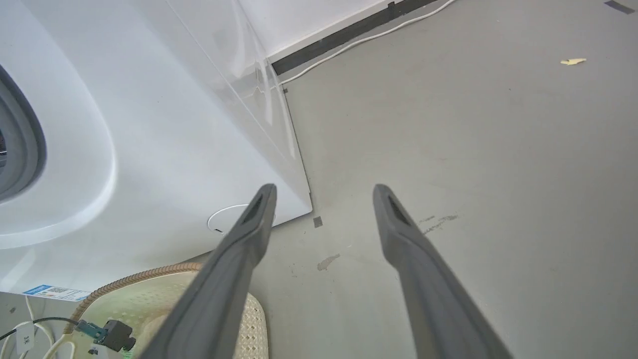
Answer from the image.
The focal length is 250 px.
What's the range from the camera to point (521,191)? Point (521,191) is at a depth of 38.8 cm.
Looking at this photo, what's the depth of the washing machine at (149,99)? The washing machine at (149,99) sits 21.7 cm from the camera.
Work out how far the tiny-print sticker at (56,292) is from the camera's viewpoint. The camera sees the tiny-print sticker at (56,292) at a depth of 48.0 cm.
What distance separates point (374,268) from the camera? The range from the camera to point (374,268) is 40.5 cm.
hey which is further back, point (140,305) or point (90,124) Checking point (140,305) against point (90,124), the farther from the camera turns out to be point (140,305).
